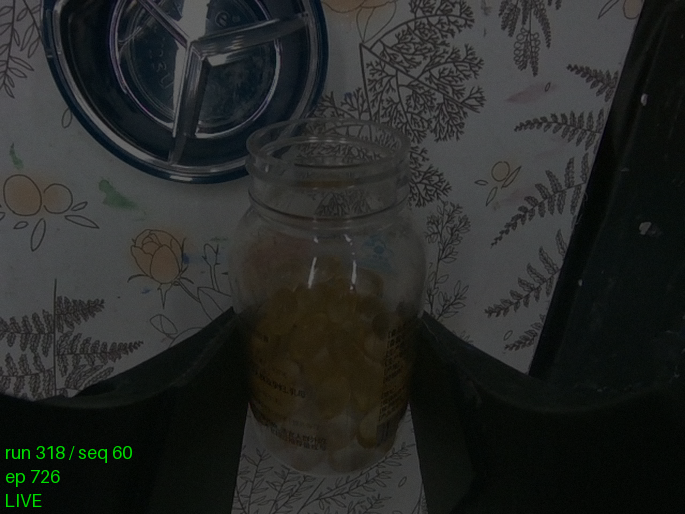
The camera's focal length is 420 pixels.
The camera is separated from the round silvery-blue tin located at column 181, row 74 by 5 inches.
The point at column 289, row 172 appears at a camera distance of 3 inches.
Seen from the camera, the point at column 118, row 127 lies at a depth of 5 inches.
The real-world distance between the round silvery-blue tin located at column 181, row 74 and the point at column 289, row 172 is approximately 3 inches.
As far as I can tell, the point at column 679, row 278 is 7 inches from the camera.
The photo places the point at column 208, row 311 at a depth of 6 inches.
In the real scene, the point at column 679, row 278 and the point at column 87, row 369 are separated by 10 inches, point to point.
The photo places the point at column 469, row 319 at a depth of 7 inches.
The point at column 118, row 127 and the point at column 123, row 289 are 2 inches apart.
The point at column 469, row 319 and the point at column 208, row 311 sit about 4 inches from each other.
